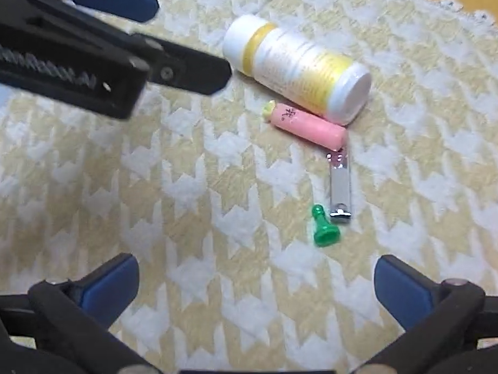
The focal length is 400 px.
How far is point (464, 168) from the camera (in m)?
0.253
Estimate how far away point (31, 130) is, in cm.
33.1
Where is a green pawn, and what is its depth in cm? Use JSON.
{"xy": [328, 232], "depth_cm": 23.4}
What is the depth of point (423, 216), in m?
0.243
